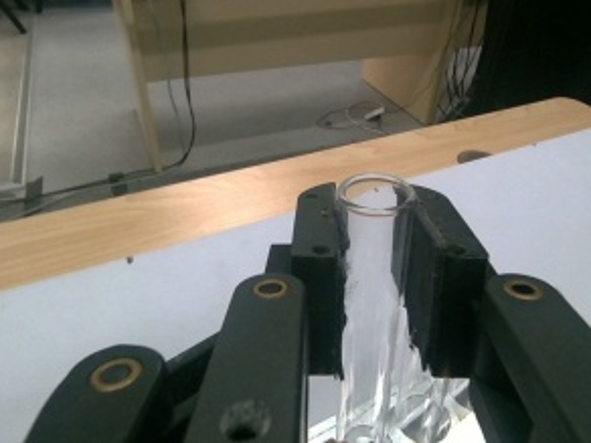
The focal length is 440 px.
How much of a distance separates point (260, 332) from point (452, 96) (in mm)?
1952

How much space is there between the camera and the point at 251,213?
38.0 centimetres

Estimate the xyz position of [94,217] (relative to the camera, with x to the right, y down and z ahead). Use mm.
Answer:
(-165, -3, 372)

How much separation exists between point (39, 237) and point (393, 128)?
173.4 centimetres

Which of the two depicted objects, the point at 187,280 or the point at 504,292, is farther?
the point at 187,280

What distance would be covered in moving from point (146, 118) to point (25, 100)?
0.977m

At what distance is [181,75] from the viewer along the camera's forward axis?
57.26 inches

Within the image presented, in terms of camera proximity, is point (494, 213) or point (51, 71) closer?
point (494, 213)

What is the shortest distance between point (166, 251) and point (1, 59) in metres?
2.845

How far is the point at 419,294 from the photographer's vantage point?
86 mm

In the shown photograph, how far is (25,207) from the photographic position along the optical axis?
148.6 centimetres

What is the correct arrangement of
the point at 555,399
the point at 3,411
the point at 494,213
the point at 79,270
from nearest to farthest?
the point at 555,399 → the point at 3,411 → the point at 79,270 → the point at 494,213

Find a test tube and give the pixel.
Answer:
(377, 308)

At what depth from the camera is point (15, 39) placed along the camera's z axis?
2796mm

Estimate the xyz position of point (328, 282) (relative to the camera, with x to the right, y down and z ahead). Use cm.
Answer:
(0.6, 1.1, 8.0)

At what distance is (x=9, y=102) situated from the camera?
2.097 metres

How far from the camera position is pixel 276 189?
407 millimetres

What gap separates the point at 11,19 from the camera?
287.0 centimetres
